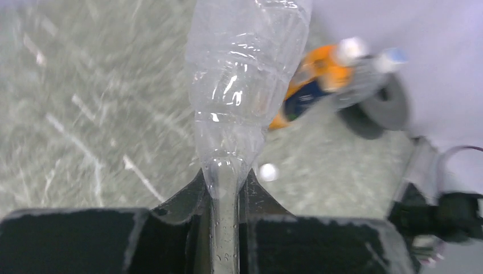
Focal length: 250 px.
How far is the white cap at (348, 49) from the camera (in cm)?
29.8
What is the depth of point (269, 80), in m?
0.132
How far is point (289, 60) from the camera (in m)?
0.140
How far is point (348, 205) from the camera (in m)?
0.499
